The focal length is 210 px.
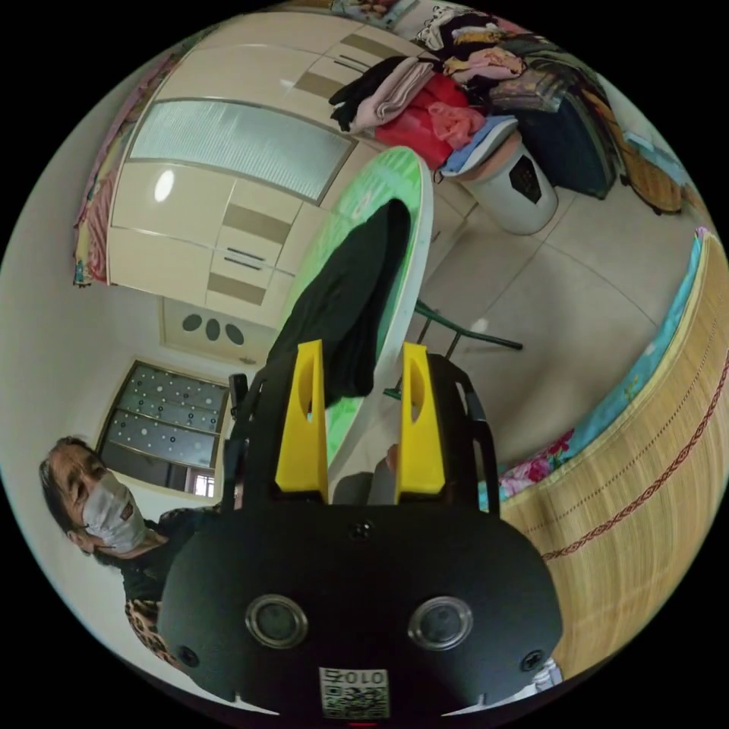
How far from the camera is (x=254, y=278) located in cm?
125.6

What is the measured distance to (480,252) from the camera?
44.07 inches

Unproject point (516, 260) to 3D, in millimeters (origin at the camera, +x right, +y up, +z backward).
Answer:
(844, 617, -886)

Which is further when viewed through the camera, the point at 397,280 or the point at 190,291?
the point at 190,291

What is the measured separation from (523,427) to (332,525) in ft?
3.342

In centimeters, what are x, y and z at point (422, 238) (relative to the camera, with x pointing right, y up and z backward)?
(6.0, 13.5, -18.5)

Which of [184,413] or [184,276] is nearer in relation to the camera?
[184,276]

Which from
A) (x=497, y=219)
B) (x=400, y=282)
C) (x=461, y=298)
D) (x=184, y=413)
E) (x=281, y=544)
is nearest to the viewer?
(x=281, y=544)

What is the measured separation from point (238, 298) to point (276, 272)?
1.133ft

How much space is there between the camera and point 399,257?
19.3 cm

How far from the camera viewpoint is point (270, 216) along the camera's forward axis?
1003 mm

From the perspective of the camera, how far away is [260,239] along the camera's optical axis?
3.575 feet

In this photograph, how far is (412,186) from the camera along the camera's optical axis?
8.47 inches

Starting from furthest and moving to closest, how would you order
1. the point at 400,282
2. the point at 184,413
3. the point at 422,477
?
the point at 184,413
the point at 400,282
the point at 422,477

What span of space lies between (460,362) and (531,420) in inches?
21.02

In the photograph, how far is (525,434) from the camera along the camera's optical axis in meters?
0.732

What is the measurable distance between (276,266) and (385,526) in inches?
60.06

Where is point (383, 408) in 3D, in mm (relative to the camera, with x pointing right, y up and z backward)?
(156, -287, -1675)

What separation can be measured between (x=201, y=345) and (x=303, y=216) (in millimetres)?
2171

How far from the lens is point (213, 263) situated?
43.10 inches

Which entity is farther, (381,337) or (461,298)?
(461,298)

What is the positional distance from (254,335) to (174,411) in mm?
1401

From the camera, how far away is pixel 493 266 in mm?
1028
